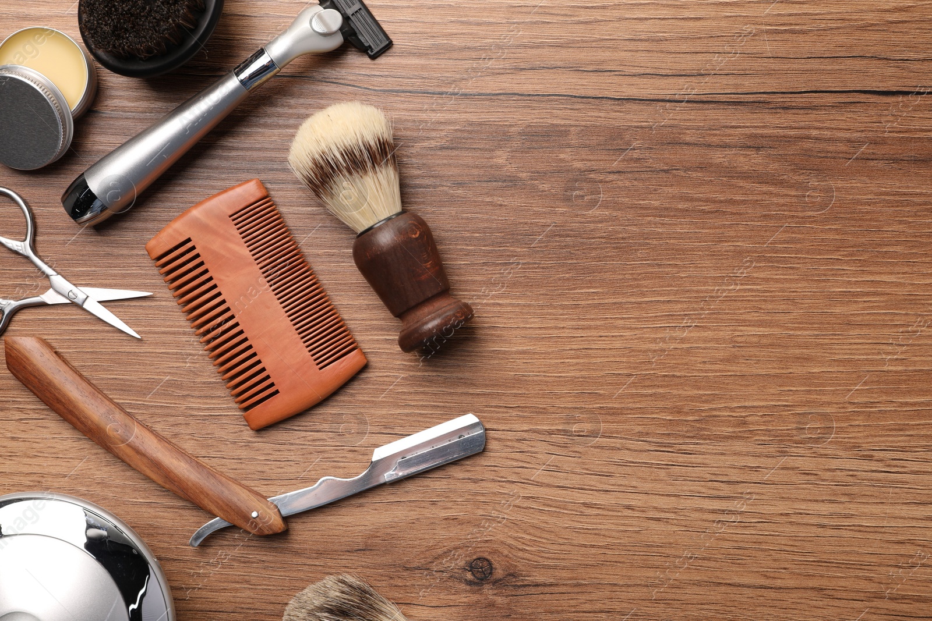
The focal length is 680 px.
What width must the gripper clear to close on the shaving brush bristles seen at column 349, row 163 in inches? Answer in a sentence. The span of the shaving brush bristles seen at column 349, row 163 from edge to edge is 1.7 inches.
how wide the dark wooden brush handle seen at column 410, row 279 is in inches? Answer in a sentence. The true width of the dark wooden brush handle seen at column 410, row 279 is 1.2 inches.
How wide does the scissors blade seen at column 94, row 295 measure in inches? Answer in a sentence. The physical width of the scissors blade seen at column 94, row 295 comes out to 0.2 inches.
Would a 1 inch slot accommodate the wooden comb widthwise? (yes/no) no
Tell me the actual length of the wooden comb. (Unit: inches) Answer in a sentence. Judging from the image, the wooden comb is about 4.2 inches long.
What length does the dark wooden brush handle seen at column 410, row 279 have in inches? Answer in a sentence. Lengthwise, the dark wooden brush handle seen at column 410, row 279 comes in at around 2.2 inches.
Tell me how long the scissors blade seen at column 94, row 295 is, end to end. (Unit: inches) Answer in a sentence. The real-world length of the scissors blade seen at column 94, row 295 comes to approximately 2.1 inches.
